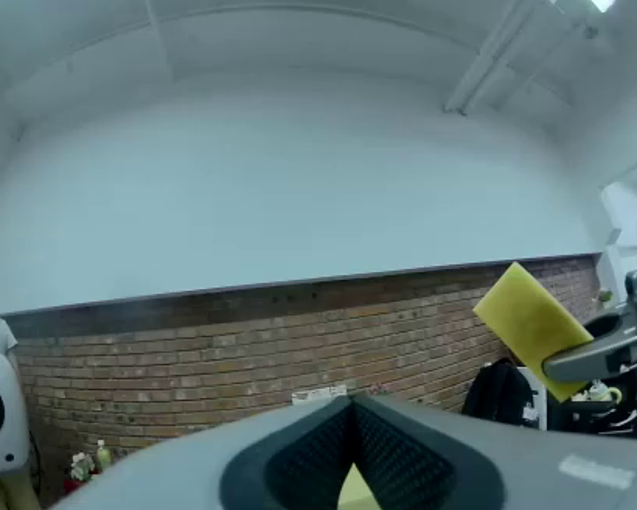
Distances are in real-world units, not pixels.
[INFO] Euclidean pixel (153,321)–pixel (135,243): 39.3cm
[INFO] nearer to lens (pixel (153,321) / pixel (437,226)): pixel (153,321)
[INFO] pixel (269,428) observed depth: 7.3cm
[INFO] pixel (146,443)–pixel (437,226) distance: 192.0cm
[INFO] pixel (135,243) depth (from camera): 103.1cm
